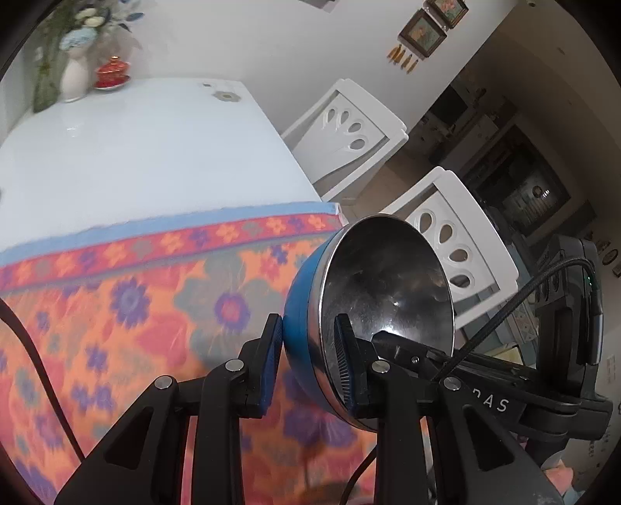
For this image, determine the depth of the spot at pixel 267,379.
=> It's about 7.7 centimetres away.
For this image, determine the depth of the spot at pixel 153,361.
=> It's about 18.0 centimetres away.
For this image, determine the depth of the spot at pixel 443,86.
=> It's about 97.1 centimetres away.
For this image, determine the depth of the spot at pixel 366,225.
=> It's about 15.0 centimetres away.
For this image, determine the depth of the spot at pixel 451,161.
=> It's about 406.4 centimetres away.
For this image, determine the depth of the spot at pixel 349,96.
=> It's about 63.2 centimetres away.
